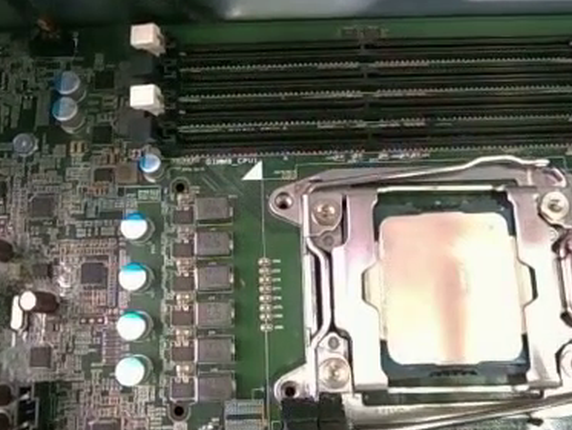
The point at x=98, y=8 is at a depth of 0.192 m.
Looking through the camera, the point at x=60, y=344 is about 0.179 m away.
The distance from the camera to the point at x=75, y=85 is 0.187 m.
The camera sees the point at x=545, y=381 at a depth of 0.173 m.
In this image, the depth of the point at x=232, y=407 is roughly 0.176 m.
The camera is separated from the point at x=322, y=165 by 0.191 m.
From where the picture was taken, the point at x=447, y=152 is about 0.192 m away.
